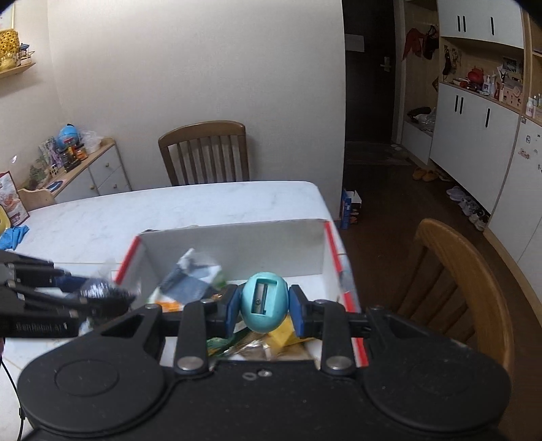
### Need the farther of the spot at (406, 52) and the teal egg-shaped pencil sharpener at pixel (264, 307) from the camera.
the spot at (406, 52)

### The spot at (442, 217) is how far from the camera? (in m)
1.645 meters

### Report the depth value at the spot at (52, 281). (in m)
0.163 meters

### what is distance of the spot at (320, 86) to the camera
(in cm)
107.9 centimeters

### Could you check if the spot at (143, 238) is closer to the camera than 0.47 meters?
yes

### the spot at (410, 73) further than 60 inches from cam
yes

